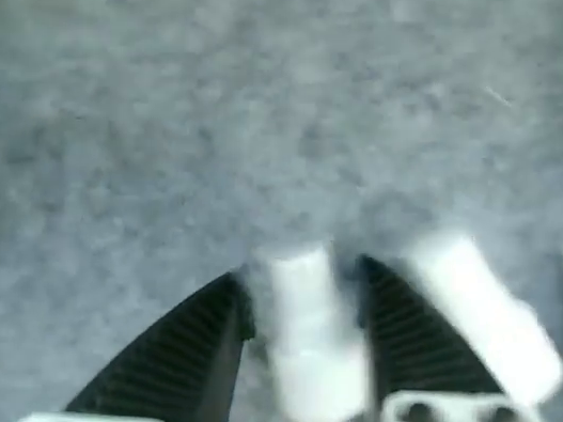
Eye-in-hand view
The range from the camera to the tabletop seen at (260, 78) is 10.2 cm.
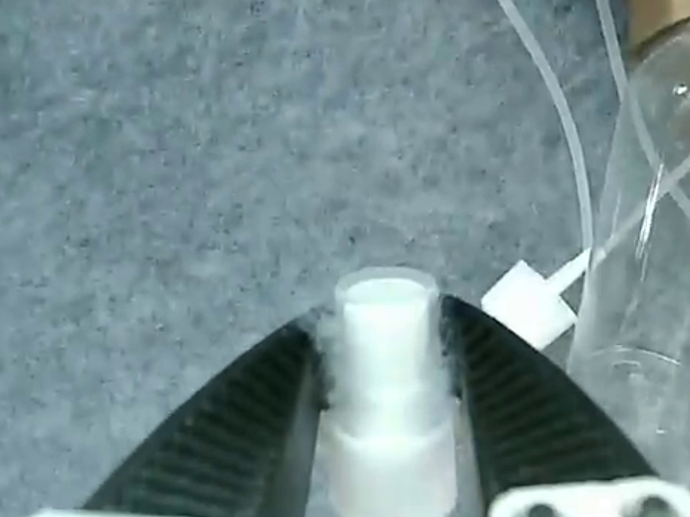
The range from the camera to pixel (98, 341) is 22.3 cm.
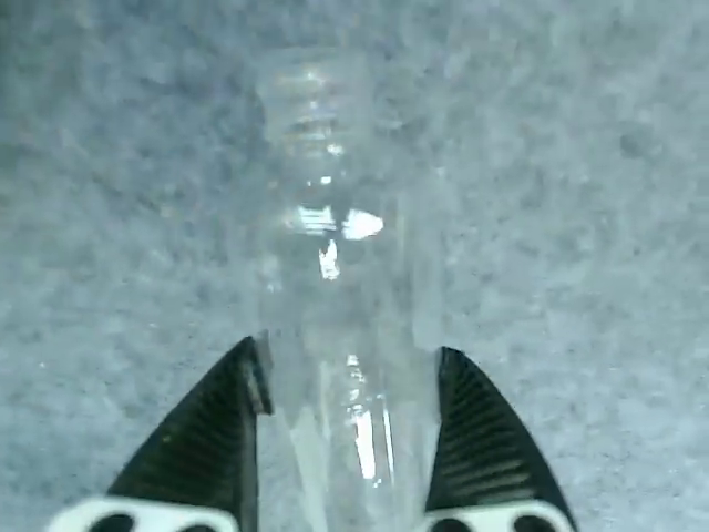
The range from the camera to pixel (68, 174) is 12.8 cm.
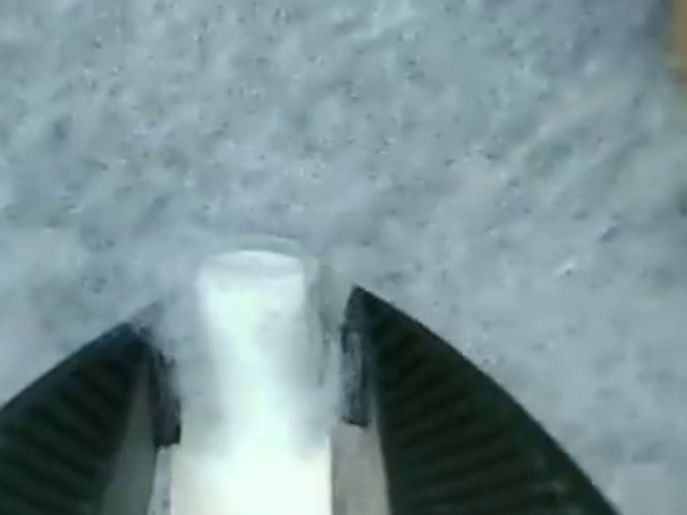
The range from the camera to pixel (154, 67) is 11.5 cm.
